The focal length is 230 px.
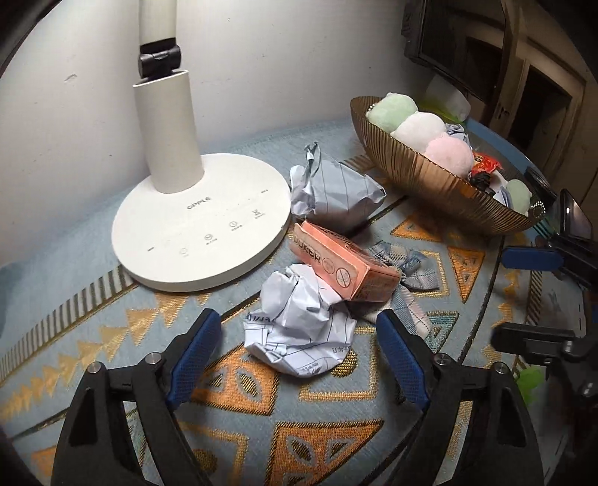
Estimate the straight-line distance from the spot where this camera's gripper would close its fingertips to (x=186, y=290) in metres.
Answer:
0.07

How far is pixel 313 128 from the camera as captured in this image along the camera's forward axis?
316 millimetres

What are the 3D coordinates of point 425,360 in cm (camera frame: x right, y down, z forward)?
(4.9, 4.2, 7.0)

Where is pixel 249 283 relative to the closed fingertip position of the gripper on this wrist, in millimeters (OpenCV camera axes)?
(-30, -13, 16)

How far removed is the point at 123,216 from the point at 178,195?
55 millimetres

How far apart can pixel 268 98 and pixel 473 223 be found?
0.27 m

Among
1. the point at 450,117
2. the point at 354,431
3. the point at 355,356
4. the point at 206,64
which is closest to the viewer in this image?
the point at 354,431

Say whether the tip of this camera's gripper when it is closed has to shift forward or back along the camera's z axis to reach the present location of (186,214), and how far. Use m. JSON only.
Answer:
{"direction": "forward", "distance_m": 0.029}

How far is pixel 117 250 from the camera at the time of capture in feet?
0.43

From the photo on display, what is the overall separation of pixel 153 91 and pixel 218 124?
0.13 m

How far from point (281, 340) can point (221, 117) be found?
242mm

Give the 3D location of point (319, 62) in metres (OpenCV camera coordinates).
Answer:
(0.033, -0.265, 0.243)

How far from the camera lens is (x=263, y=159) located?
24.7 centimetres

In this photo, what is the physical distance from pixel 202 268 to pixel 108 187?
17.3cm

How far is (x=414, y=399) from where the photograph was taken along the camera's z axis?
6.1 cm

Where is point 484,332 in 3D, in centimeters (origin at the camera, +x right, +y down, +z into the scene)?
(14.9, 6.6, 12.8)

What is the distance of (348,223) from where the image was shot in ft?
0.48

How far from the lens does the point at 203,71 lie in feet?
0.56

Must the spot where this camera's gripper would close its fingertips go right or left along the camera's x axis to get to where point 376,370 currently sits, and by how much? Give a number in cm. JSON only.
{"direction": "right", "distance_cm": 4.7}

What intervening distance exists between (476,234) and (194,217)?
284mm

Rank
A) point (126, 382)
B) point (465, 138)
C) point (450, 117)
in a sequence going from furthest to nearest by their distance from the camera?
point (450, 117), point (465, 138), point (126, 382)

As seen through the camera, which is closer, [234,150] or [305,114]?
[234,150]

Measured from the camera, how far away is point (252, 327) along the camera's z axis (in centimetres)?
11.3

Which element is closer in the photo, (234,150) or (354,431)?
(354,431)

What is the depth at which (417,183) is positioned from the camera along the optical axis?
159mm

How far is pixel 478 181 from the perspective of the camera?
150 millimetres
